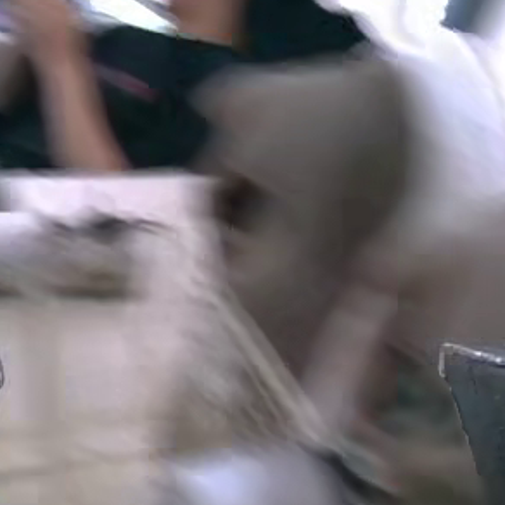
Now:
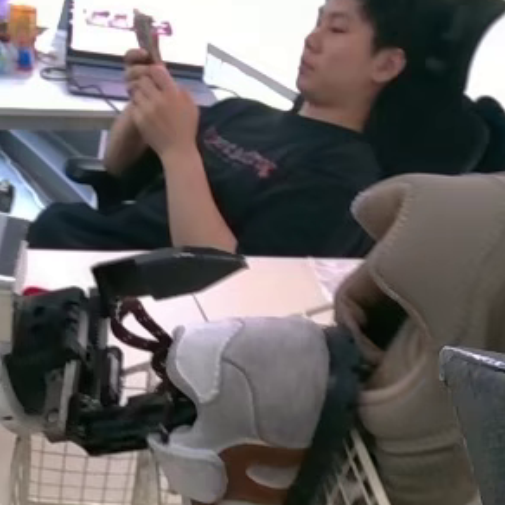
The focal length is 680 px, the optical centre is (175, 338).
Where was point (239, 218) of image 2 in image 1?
[124, 144]
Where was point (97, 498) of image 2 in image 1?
out of view
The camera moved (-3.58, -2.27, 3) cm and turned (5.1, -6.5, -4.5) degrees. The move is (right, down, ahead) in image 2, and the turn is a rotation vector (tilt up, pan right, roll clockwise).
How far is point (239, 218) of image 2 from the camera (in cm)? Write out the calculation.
In image 1: (124, 144)
Lens distortion: small
Corrected for the turn = (124, 144) rotated by (-5.1, 6.5, 4.5) degrees = (214, 208)
Shift in x = 214 - 239 = -25 px
Pixels from centre = 214 - 175 = 39 px
Depth = (focal length · move right - pixels from centre · move ahead) / shift = (680 · (-3.58) - 39 · 3) / (-25) = (-2434.4 - 117) / (-25) = -2551.4 / (-25) = 102.1 cm
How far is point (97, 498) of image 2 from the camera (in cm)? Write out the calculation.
In image 1: out of view, so can't triangulate
Depth by eye ≈ 46.3 cm
